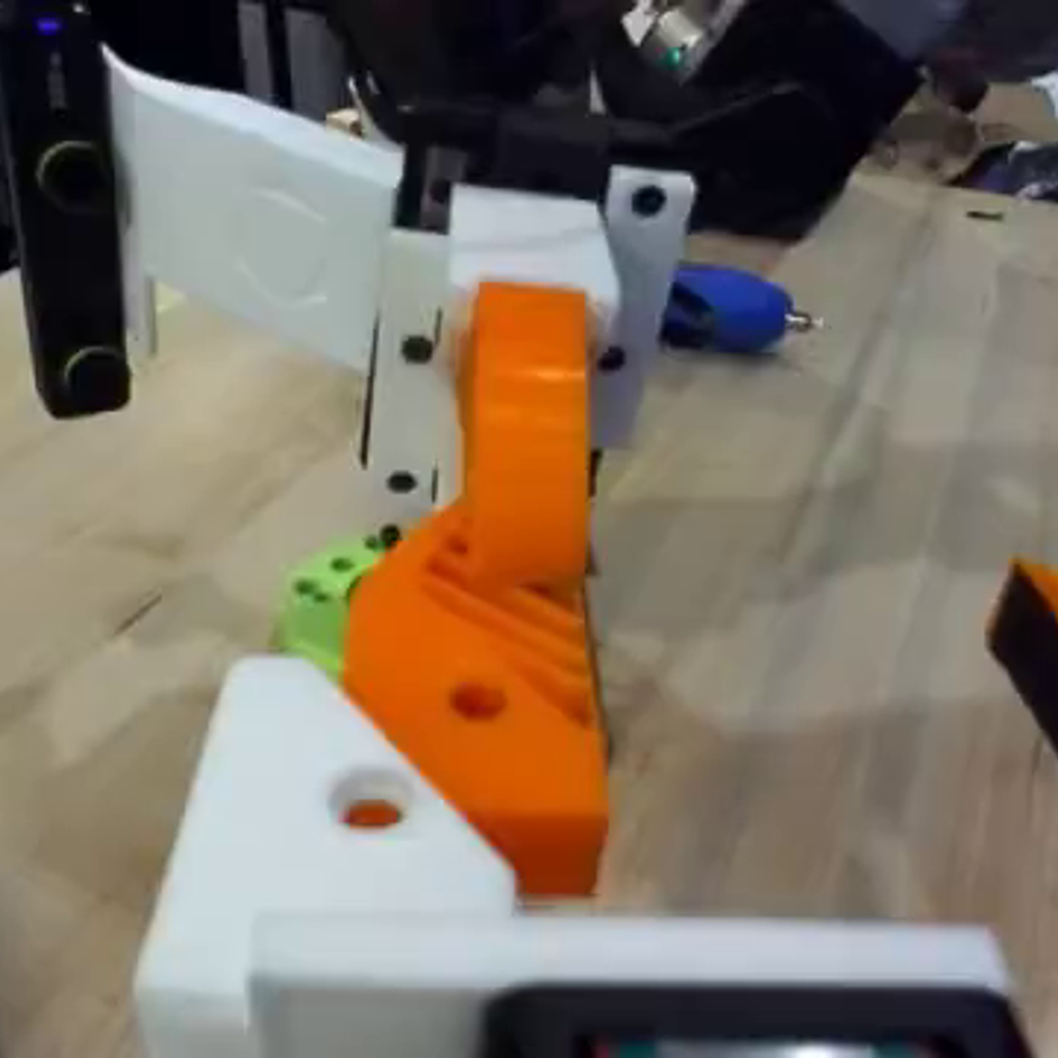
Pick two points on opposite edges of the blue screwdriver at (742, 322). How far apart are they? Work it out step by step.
Real span ~ 4.5 cm
Endpoints: (738, 354), (749, 275)
Span in pixels = sqrt((749 - 738)**2 + (354 - 275)**2) = 80 px
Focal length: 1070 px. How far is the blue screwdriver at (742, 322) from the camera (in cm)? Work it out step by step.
Depth = focal length * real span / span in pixels = 1070 * 4.5 / 80 = 60.2 cm
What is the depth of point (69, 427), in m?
0.555
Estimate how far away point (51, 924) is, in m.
0.322
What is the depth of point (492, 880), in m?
0.120
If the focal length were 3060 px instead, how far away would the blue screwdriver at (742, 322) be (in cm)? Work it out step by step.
Depth = focal length * real span / span in pixels = 3060 * 4.5 / 80 = 172.1 cm
